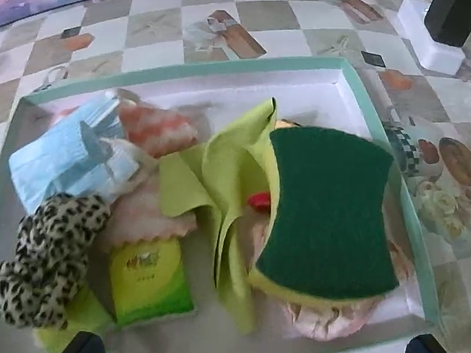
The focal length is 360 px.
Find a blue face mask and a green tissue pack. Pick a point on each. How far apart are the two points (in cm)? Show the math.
Blue face mask: at (69, 163), depth ≈ 19.7 cm
Green tissue pack: at (148, 278), depth ≈ 19.9 cm
Difference in the image plane ≈ 8.6 cm
Depth difference = 19.9 - 19.7 = 0.2 cm
Distance = √(difference in the image plane² + depth difference²) = √(8.6² + 0.2²) = 8.6 cm
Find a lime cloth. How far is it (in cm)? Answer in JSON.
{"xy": [221, 180], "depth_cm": 22.3}
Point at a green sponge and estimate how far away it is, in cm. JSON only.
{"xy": [327, 215], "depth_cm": 18.0}
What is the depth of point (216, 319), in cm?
21.4
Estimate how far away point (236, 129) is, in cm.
23.7
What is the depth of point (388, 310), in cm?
21.9
